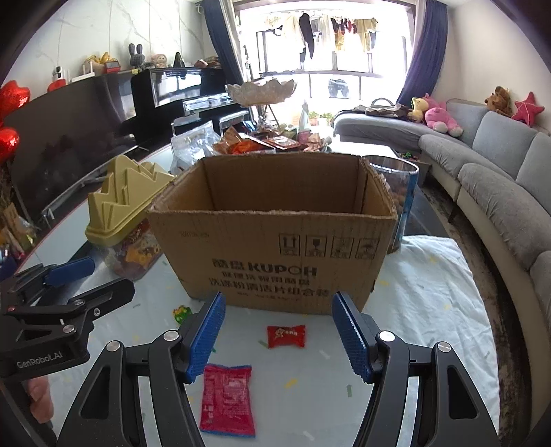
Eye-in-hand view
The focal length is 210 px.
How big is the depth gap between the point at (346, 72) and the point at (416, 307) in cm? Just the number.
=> 264.5
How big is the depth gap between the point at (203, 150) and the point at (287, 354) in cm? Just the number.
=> 31.1
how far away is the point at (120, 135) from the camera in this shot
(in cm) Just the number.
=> 125.0
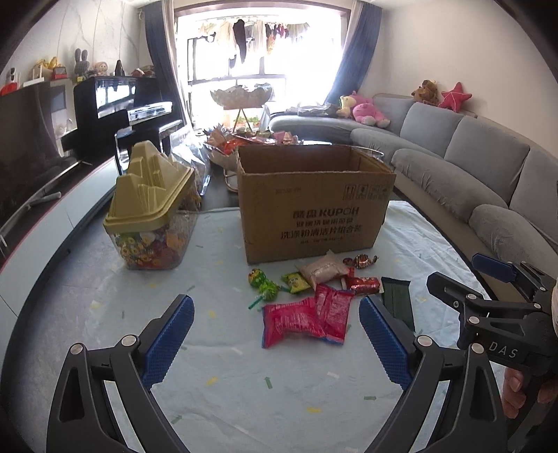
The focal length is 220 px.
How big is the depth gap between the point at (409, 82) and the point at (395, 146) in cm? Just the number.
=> 41.2
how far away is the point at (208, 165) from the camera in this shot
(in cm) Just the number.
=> 63.7
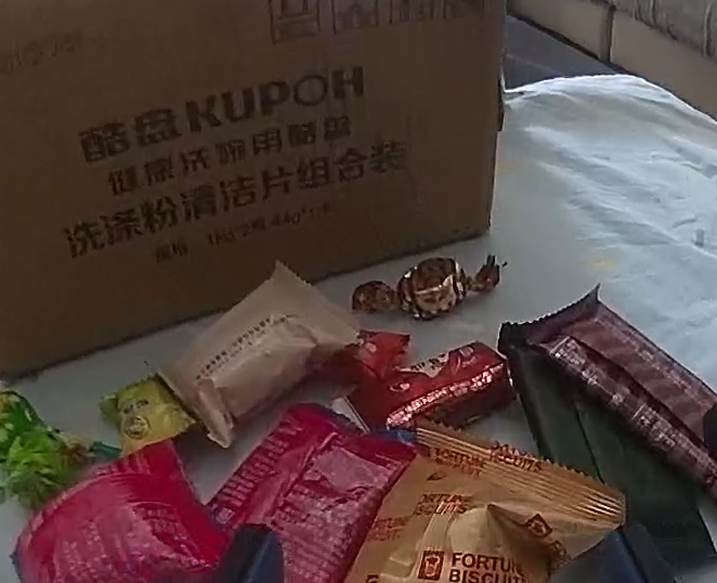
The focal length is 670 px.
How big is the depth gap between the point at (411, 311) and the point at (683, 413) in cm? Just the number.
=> 7.2
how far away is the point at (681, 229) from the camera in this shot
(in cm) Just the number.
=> 30.4
